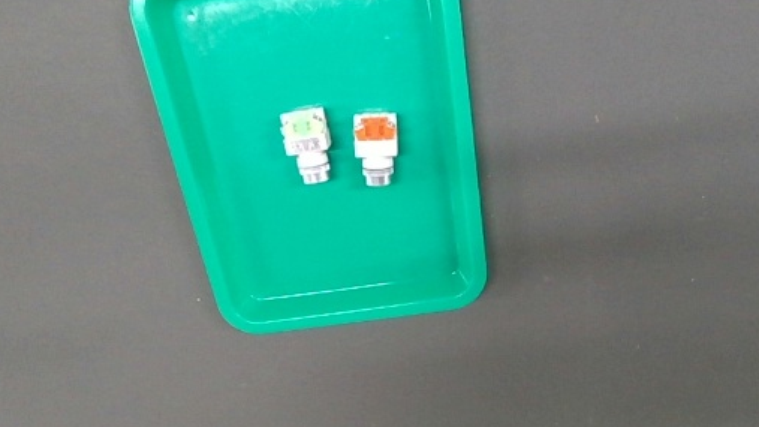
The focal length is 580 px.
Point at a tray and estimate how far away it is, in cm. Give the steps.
Location: (345, 26)
Opposite edges: (173, 158), (470, 109)
Span in the image = sqrt((470 - 173)^2 + (158 - 109)^2) = 301 px
Real span: about 26.4 cm
Distance from the camera = focal length * real span / span in the image = 580 * 26.4 / 301 = 50.9 cm
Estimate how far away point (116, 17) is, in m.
0.494
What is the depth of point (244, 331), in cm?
58.3
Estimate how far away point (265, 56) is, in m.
0.505
